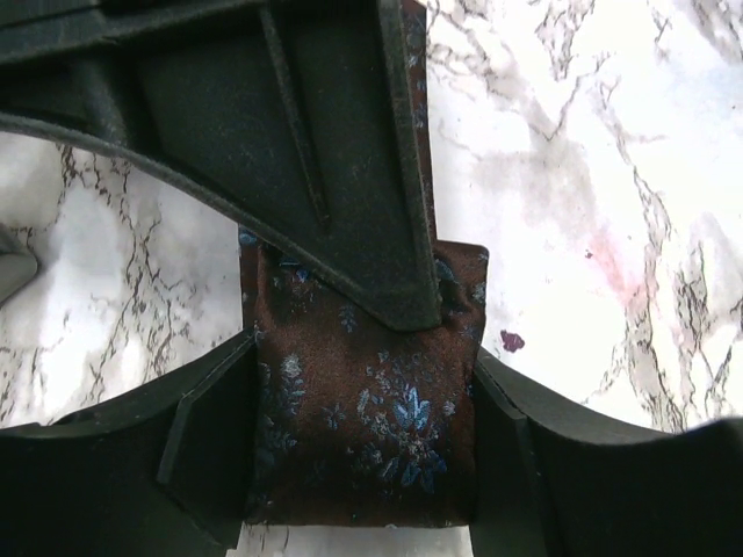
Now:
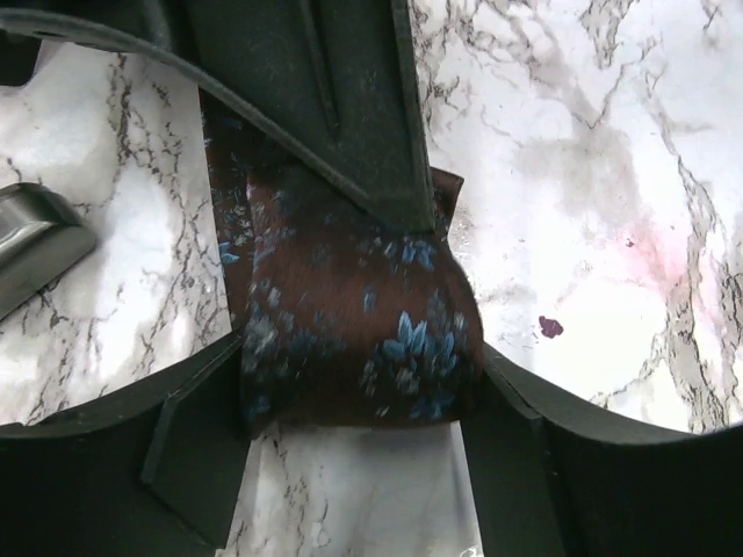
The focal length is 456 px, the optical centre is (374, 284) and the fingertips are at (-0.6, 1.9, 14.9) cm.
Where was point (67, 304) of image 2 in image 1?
[9, 334]
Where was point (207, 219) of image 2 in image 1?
[158, 241]
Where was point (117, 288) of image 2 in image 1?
[64, 315]
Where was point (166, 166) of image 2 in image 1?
[114, 186]
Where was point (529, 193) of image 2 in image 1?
[489, 206]
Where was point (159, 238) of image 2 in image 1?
[108, 262]
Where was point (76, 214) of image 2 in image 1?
[17, 242]
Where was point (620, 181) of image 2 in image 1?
[578, 192]
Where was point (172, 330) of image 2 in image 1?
[123, 357]
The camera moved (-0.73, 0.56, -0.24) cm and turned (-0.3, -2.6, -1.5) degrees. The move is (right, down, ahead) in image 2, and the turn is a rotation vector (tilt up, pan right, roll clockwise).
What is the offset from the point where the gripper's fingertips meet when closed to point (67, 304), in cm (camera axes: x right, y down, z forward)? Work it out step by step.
Match in image 1: (9, 334)
Lens distortion: small
Without the rotation = (9, 334) rotated by (0.3, 2.6, 1.5) degrees = (41, 321)
Parallax in x = 41 - 67 = -26 px
Pixels from centre = 41 - 374 = -333 px
Depth = (focal length * move right - pixels from centre * move ahead) / parallax = (456 * (-0.73) - (-333) * (-0.24)) / (-26) = (-332.88 - 79.92) / (-26) = -412.8 / (-26) = 15.9 cm
Right of the camera = (x - centre x) * depth / focal length = (67 - 374) * 15.9 / 456 = -10.7 cm
Down from the camera = (y - centre y) * depth / focal length = (304 - 284) * 15.9 / 456 = 0.7 cm
Offset = (right, down, depth) - fingertips = (-10.7, 0.7, 15.9) - (-0.6, 1.9, 14.9) = (-10.1, -1.2, 1.0) cm
Would the fingertips close on that exact spot? no
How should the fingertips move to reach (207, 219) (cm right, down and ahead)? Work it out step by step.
Match in image 1: (158, 241)
Lens distortion: small
Without the rotation = (158, 241) rotated by (0.3, 2.6, 1.5) degrees = (184, 234)
Parallax in x = 184 - 207 = -23 px
Pixels from centre = 184 - 374 = -190 px
Depth = (focal length * move right - pixels from centre * move ahead) / parallax = (456 * (-0.73) - (-190) * (-0.24)) / (-23) = (-332.88 - 45.6) / (-23) = -378.48 / (-23) = 16.5 cm
Right of the camera = (x - centre x) * depth / focal length = (207 - 374) * 16.5 / 456 = -6.0 cm
Down from the camera = (y - centre y) * depth / focal length = (219 - 284) * 16.5 / 456 = -2.4 cm
Offset = (right, down, depth) - fingertips = (-6.0, -2.4, 16.5) - (-0.6, 1.9, 14.9) = (-5.4, -4.3, 1.6) cm
Would the fingertips close on that exact spot? no
